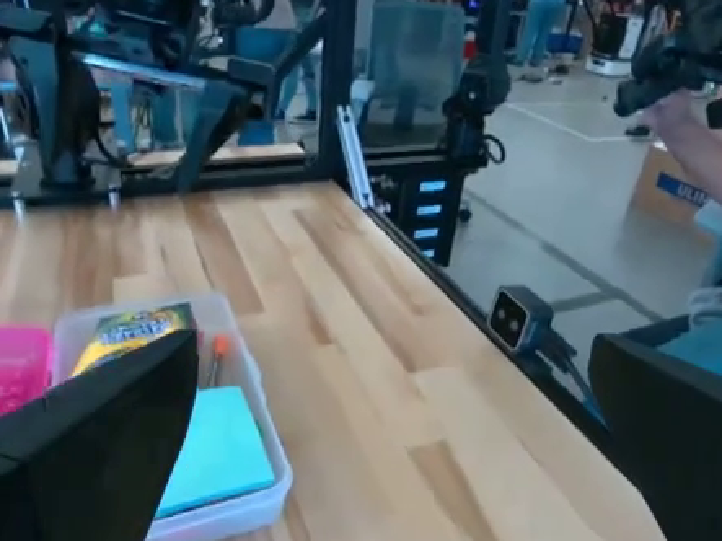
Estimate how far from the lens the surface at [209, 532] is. Around 11 inches.
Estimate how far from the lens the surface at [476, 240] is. Around 97 inches.
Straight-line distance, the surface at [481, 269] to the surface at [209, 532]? Around 80 inches.
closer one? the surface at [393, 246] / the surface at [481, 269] The surface at [393, 246].
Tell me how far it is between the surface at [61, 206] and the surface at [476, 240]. Around 80 inches.
